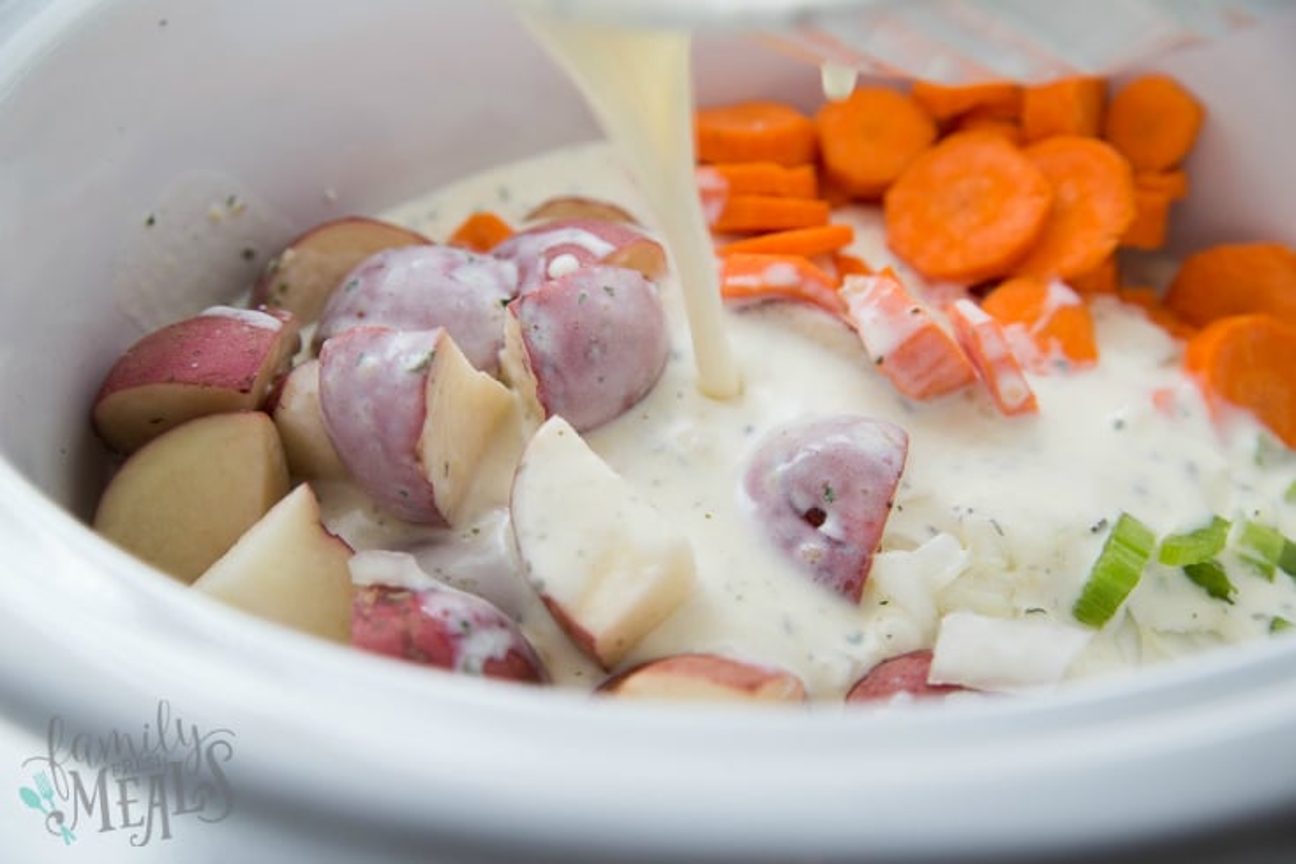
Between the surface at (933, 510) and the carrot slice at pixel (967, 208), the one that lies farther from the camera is the carrot slice at pixel (967, 208).
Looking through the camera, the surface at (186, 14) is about 40.2 cm away.
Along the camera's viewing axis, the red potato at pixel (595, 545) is 33.3 cm out.
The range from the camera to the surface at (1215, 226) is 45.1 cm.
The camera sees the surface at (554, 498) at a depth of 33.8 cm.
